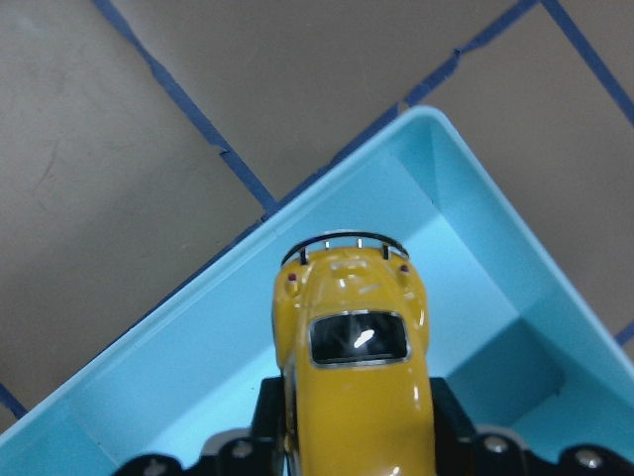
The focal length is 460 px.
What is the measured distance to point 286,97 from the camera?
12.62 inches

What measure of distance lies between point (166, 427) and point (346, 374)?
25.0cm

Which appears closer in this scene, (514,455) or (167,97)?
(514,455)

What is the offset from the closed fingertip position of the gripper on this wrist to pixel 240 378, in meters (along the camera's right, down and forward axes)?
(-0.069, 0.043, 0.172)

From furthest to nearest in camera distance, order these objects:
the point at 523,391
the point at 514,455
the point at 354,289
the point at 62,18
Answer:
the point at 523,391, the point at 62,18, the point at 354,289, the point at 514,455

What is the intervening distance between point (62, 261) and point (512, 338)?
0.331 m

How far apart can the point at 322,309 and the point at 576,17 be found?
303 mm

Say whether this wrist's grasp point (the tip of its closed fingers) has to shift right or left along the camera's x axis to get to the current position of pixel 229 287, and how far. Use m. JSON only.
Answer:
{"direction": "left", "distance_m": 0.076}

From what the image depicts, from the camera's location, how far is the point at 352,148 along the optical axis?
32.3cm

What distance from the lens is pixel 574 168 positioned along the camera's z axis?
1.075 feet

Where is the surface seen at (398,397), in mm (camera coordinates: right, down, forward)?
(23, 47, 136)

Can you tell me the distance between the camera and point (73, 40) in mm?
316

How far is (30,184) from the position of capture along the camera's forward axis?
32.5 cm

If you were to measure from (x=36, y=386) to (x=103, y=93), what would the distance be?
21.7 cm

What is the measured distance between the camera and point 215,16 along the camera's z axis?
31.5 centimetres

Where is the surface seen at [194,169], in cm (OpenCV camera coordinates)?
(-8.8, -4.9, 32.5)

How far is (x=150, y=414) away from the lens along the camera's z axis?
333mm

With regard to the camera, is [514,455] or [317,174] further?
[317,174]

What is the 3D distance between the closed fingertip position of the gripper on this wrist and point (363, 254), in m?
0.052

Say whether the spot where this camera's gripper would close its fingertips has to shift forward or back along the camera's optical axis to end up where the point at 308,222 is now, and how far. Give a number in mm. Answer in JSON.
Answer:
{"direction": "forward", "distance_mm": 165}

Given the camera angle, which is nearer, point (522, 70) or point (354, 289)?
point (354, 289)

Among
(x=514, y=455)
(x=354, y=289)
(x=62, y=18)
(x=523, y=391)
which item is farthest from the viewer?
(x=523, y=391)

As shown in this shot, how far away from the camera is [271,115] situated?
0.321 metres

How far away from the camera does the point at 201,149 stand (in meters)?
0.323

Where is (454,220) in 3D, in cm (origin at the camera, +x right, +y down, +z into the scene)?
(9.3, -1.2, 31.6)

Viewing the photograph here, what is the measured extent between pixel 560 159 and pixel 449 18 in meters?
0.126

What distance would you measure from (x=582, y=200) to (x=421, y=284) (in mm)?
228
